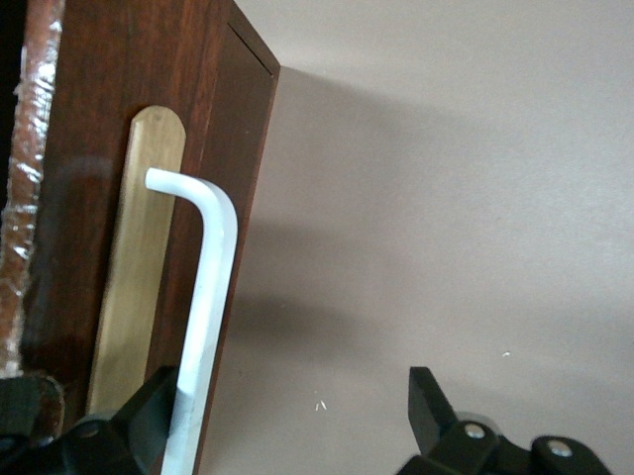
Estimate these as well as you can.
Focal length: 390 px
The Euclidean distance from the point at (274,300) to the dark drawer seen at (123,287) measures 15.3 centimetres.
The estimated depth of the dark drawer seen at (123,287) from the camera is 14.3 centimetres.
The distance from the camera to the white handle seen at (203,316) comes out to 13.0 centimetres.
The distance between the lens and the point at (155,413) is 12.7 centimetres.
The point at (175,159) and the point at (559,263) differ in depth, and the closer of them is the point at (175,159).
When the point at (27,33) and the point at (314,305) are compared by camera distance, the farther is the point at (314,305).
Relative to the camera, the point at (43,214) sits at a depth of 11.1 centimetres.
